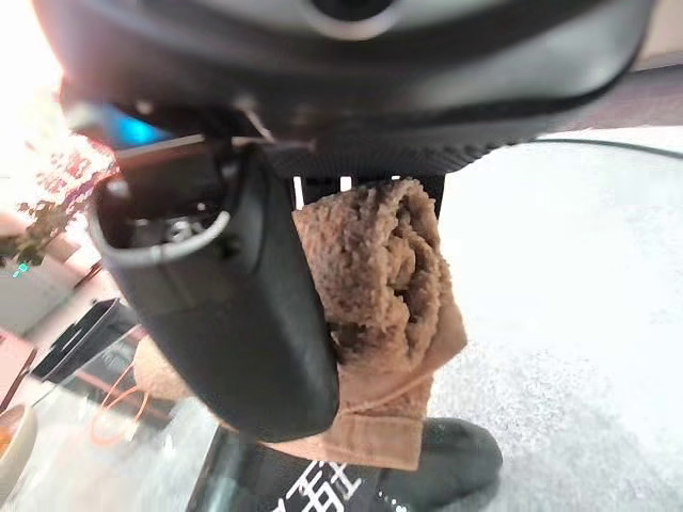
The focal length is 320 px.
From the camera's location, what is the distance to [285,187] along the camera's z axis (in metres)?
0.081

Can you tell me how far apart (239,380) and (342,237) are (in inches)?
1.64

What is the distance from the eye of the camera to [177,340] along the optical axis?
0.061m

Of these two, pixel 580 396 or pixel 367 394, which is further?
pixel 580 396

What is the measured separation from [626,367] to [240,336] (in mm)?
502

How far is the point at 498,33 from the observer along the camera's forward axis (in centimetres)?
4.3

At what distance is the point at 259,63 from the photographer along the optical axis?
4.4cm

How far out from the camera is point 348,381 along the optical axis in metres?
0.093

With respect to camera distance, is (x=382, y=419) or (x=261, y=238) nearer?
(x=261, y=238)

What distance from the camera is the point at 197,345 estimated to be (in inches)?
2.43

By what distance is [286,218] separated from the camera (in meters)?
0.065

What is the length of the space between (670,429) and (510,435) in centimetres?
15.9

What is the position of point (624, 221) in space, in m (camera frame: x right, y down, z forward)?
(0.465, -0.073, 0.522)

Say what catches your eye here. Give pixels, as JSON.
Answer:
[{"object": "cloth", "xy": [379, 309]}]

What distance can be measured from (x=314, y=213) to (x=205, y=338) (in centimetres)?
4.6

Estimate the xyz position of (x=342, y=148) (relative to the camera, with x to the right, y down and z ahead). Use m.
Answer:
(0.001, -0.024, 0.064)

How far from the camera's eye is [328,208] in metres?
0.089

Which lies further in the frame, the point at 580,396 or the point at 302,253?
the point at 580,396
